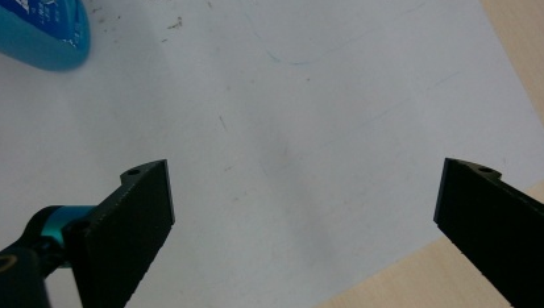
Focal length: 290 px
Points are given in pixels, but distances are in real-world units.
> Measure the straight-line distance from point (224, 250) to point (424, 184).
18.7 cm.
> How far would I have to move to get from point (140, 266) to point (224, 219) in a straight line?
17.2 cm.
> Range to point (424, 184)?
25.7 cm.
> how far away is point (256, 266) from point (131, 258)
19.0 cm.
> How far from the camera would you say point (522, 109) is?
26.4 cm.
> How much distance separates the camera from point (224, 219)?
24.8 cm.
